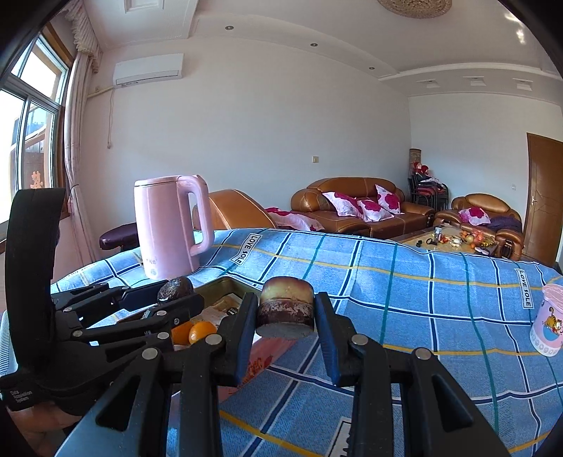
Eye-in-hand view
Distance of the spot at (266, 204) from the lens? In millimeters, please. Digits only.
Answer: 2544
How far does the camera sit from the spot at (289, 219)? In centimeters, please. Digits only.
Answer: 153.7
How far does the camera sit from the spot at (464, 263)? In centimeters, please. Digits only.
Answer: 30.3
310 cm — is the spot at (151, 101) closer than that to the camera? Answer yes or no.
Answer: yes
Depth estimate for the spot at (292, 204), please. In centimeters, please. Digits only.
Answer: 261.5
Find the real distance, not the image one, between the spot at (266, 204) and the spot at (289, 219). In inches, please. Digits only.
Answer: 42.3
